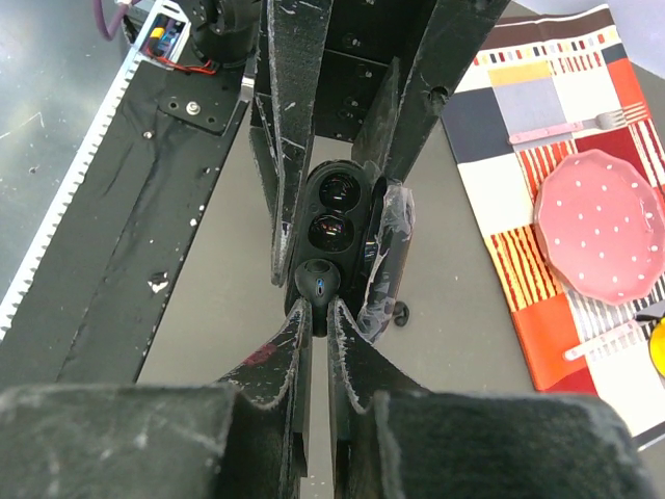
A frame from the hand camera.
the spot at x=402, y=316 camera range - 17 in
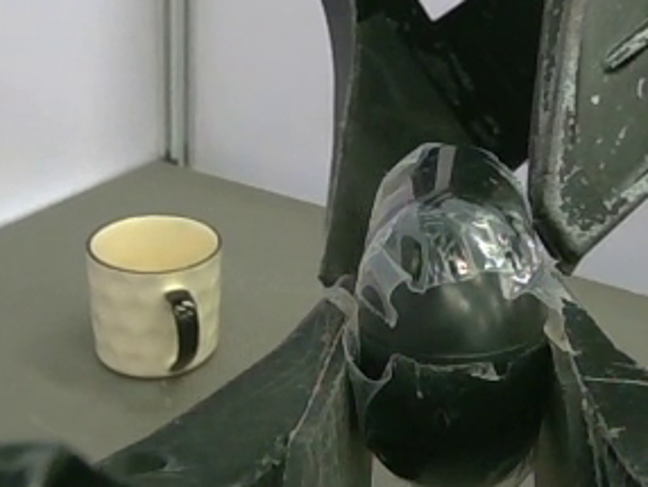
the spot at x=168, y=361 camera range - 25 in
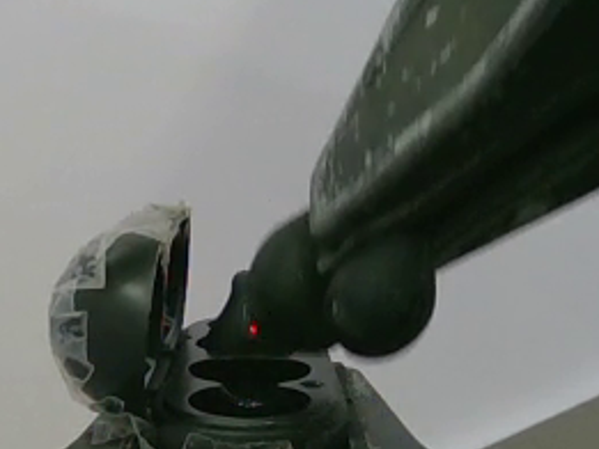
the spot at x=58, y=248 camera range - 27 in
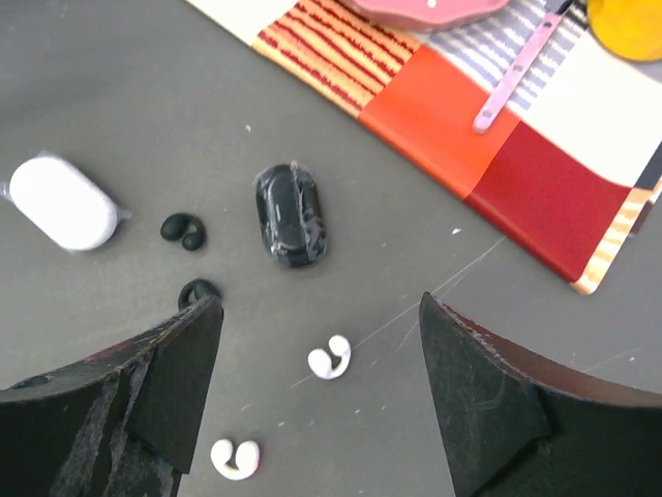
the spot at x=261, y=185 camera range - 10 in
